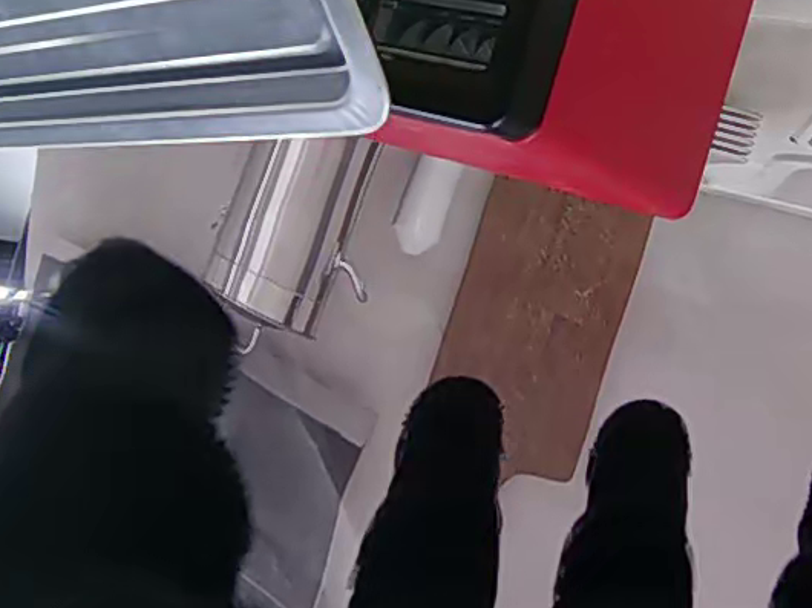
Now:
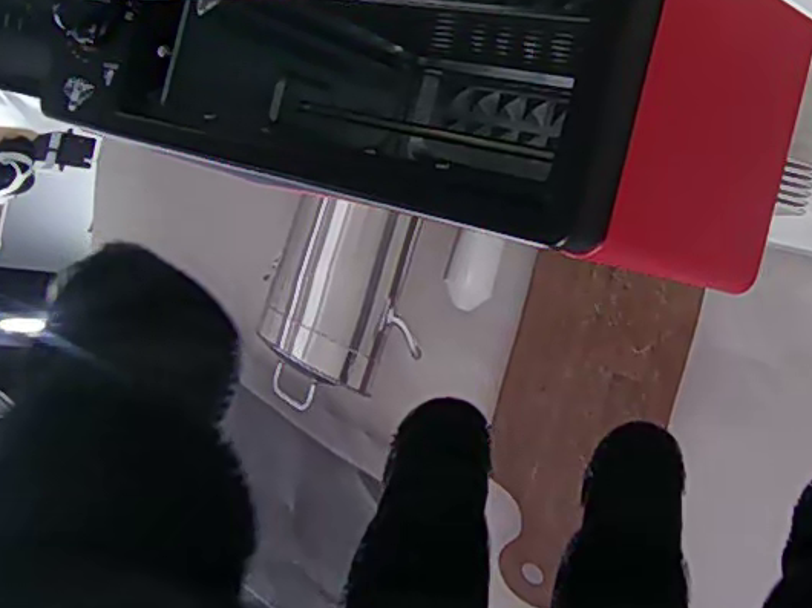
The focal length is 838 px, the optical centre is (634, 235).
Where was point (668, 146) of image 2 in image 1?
[606, 45]
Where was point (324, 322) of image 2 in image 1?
[270, 267]
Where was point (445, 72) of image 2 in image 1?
[400, 3]
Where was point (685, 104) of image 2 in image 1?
[624, 8]
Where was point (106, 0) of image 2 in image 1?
moved
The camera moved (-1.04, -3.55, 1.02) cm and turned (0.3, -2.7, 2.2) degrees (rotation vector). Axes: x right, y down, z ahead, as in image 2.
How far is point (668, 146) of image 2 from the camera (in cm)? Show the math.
Match in image 1: (606, 45)
Lens distortion: small
With the camera's turn undone = (606, 45) rotated by (-0.3, 2.7, -2.2) degrees = (638, 50)
Shift in y = 50 - 146 = -96 px
Pixels from centre = 50 - 235 = -185 px
Depth = (focal length × move down - pixels from centre × move ahead) / shift = (838 × (-3.55) - (-185) × 1.02) / (-96) = (-2974.9 - (-188.7)) / (-96) = -2786.2 / (-96) = 29.0 cm
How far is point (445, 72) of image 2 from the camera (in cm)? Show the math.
Match in image 1: (400, 3)
Lens distortion: small
With the camera's turn undone = (400, 3) rotated by (-0.3, 2.7, -2.2) degrees = (434, 19)
Shift in y = 19 - 72 = -53 px
Pixels from centre = 19 - 235 = -216 px
Depth = (focal length × move down - pixels from centre × move ahead) / shift = (838 × (-3.55) - (-216) × 1.02) / (-53) = (-2974.9 - (-220.32)) / (-53) = -2754.58 / (-53) = 52.0 cm
